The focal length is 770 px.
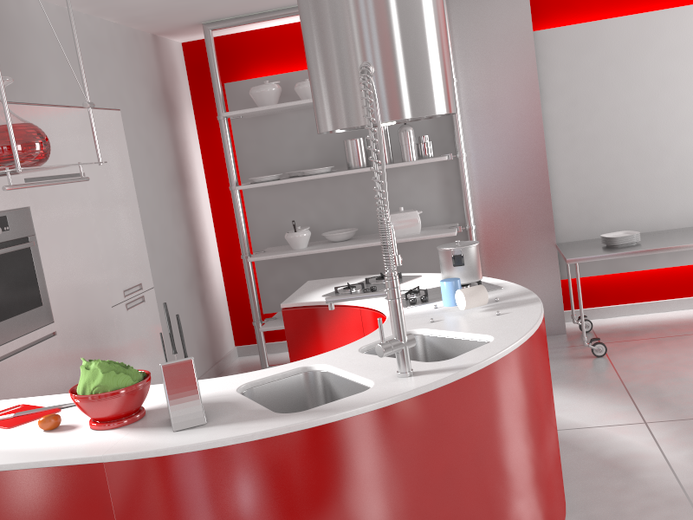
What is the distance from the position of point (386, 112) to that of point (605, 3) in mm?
3208

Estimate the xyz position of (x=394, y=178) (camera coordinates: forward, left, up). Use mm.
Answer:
(5750, -361, 606)

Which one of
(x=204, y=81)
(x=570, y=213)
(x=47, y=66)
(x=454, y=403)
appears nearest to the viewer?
(x=454, y=403)

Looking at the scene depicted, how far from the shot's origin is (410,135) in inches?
204

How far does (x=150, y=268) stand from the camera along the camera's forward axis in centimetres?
512

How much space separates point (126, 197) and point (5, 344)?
1578 mm

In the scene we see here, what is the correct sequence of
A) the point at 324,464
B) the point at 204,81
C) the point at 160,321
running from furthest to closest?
1. the point at 204,81
2. the point at 160,321
3. the point at 324,464

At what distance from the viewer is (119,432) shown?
2139 millimetres

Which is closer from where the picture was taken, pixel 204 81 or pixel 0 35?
pixel 0 35

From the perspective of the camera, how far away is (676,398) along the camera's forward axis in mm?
4084

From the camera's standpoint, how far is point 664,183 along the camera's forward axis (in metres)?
5.42

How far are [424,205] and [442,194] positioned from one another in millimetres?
160

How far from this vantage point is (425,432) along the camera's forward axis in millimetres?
2142

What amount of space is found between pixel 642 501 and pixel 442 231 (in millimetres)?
2563

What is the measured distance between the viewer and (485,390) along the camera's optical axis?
7.50ft

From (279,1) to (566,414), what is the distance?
3197 mm

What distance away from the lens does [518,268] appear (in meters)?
5.63

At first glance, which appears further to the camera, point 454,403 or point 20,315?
point 20,315

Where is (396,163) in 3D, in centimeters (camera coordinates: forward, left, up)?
(518, -34, 65)

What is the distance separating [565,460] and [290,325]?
1441mm

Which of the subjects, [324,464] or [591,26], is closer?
[324,464]

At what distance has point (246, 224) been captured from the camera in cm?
632

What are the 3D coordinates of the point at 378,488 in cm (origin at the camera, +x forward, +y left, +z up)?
(208, -9, -62)
